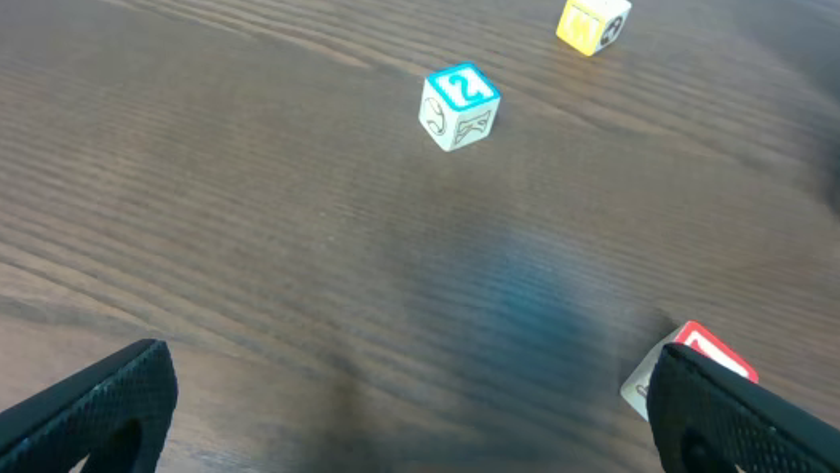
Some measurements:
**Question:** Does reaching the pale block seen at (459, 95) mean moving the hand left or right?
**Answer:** right

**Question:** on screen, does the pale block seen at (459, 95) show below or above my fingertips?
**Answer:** above

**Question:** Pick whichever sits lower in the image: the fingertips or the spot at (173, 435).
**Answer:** the spot at (173, 435)

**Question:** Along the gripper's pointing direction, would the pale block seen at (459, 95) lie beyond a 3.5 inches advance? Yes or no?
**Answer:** yes

